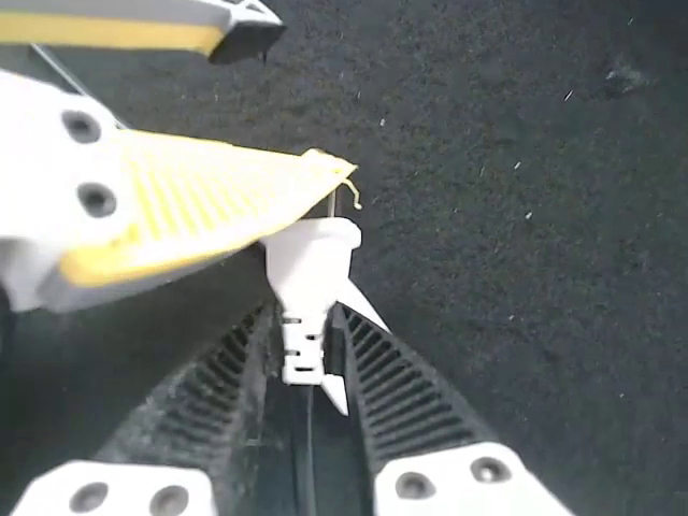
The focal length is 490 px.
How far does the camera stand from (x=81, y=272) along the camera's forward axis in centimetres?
6.7

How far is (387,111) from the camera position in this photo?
0.679 ft

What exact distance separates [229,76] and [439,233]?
4.19 inches

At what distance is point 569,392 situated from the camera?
0.201 metres

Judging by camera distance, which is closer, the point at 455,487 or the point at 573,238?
the point at 455,487

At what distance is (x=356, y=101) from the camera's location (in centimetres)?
20.5

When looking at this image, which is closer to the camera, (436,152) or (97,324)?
(97,324)

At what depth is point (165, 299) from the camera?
18.1 cm

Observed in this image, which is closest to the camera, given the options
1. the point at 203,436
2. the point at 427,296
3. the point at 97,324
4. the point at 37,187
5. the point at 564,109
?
the point at 37,187

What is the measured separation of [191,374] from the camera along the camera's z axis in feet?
0.316

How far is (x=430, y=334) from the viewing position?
195mm

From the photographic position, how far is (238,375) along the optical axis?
98 mm

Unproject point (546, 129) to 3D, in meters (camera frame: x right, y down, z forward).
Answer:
(0.093, -0.055, 0.220)

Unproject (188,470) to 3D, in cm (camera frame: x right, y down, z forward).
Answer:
(-2.3, 3.4, 7.6)

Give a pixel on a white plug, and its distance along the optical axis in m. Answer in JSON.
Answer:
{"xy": [310, 263], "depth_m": 0.116}

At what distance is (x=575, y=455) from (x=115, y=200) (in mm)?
201

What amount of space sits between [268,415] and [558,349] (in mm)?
121

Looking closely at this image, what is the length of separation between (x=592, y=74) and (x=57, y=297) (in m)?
0.242
